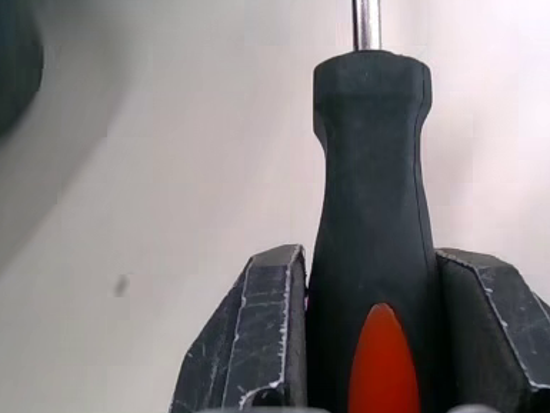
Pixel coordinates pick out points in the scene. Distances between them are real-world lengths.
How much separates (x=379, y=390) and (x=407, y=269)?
1.9cm

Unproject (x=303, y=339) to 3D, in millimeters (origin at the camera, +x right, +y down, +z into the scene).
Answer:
(4, 19, 78)

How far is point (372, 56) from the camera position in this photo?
3.78 inches

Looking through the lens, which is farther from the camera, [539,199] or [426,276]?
[539,199]

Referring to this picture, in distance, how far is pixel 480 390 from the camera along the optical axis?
0.066 meters

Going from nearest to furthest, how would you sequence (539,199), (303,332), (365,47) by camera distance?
1. (303,332)
2. (365,47)
3. (539,199)

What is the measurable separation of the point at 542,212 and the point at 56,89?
0.132 meters

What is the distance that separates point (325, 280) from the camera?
0.085 m

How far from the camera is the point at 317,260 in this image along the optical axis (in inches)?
3.44

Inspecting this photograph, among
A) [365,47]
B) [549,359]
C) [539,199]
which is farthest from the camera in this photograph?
[539,199]

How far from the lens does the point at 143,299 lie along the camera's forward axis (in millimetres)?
135

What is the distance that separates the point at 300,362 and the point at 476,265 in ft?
0.095

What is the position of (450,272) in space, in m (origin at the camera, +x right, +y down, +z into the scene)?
(0.027, 0.010, 0.083)

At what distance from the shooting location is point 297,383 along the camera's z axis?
6.5cm

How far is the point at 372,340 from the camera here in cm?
7.6

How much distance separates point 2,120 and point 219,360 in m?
0.109

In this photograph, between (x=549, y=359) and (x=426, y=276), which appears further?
(x=426, y=276)

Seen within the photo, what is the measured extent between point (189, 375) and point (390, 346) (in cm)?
2.8

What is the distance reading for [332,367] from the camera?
0.077m

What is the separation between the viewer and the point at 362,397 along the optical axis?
0.072 m

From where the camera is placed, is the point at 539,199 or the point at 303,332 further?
the point at 539,199

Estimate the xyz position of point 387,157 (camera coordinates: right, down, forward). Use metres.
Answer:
(0.018, -0.008, 0.090)

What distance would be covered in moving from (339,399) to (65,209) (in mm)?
95
